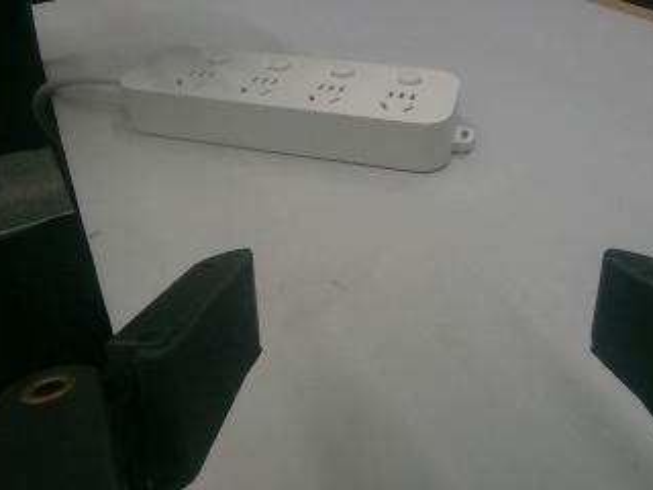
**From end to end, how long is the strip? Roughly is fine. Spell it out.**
twenty-two centimetres

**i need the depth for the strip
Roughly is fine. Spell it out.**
twenty-four centimetres

